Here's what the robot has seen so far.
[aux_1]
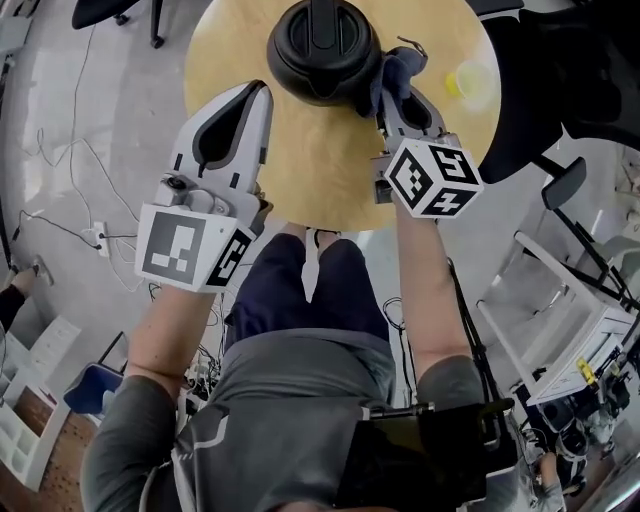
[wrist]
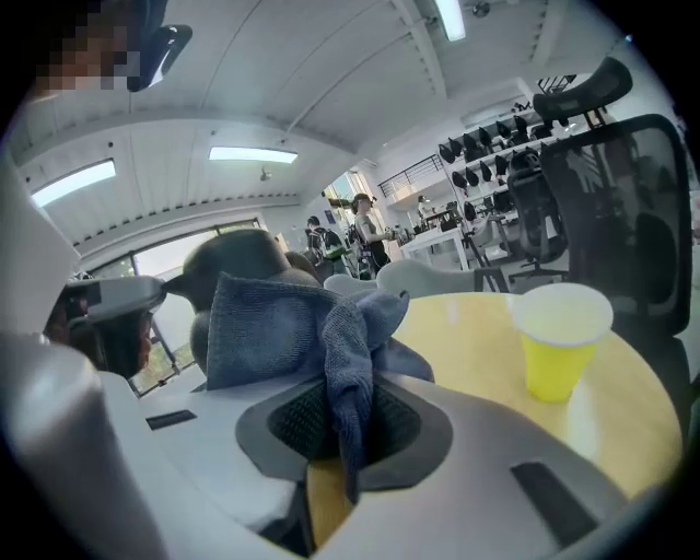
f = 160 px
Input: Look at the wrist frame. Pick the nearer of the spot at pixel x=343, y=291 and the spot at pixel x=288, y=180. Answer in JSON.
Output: {"result": "spot at pixel x=343, y=291"}
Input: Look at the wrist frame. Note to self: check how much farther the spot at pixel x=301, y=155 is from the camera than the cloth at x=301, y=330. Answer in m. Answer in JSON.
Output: {"result_m": 2.40}
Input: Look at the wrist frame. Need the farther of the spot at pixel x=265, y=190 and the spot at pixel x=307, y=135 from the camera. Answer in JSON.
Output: {"result": "spot at pixel x=265, y=190"}
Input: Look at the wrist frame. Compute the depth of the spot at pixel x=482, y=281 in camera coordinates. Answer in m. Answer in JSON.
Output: {"result_m": 0.61}
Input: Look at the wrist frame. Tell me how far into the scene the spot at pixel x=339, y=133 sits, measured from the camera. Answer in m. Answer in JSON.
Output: {"result_m": 2.24}
